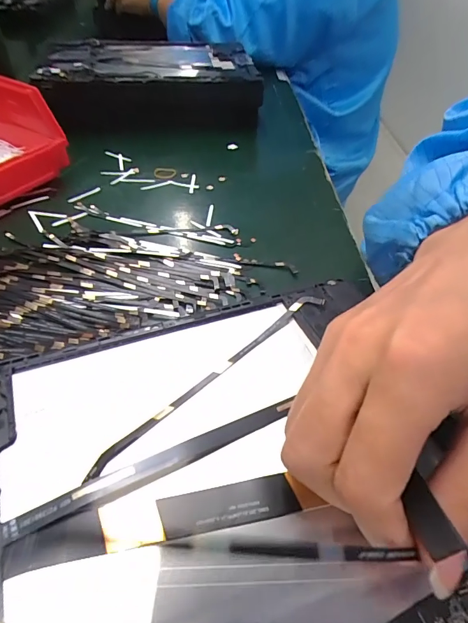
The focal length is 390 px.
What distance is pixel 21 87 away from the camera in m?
0.331

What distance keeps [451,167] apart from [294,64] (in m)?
0.570

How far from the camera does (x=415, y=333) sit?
4.32 inches

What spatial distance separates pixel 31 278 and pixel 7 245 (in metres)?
0.048

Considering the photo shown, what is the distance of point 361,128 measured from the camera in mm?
788

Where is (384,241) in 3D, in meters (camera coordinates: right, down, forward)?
(0.077, -0.036, 0.198)

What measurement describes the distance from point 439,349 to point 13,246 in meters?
0.298

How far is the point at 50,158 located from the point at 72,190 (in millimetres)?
31

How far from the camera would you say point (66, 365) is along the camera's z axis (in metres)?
0.174

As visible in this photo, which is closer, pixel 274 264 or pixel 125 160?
pixel 274 264

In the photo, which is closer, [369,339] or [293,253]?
[369,339]

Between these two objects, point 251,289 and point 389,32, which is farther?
point 389,32

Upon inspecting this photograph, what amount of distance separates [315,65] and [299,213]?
0.448 m

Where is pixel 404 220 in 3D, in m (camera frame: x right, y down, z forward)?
(0.083, -0.045, 0.190)

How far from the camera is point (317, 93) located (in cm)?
70.3

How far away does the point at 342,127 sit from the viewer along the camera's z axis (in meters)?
0.754

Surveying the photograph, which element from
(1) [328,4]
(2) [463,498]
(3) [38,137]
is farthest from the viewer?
(1) [328,4]

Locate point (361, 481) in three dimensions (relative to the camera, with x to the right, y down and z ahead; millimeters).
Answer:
(35, 47, 108)

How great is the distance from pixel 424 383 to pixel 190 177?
1.058 feet

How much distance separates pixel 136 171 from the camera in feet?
1.257

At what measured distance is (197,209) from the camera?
1.108 ft

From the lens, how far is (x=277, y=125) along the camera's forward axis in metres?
0.526

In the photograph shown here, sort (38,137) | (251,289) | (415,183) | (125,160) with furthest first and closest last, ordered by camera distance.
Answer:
(125,160)
(38,137)
(251,289)
(415,183)
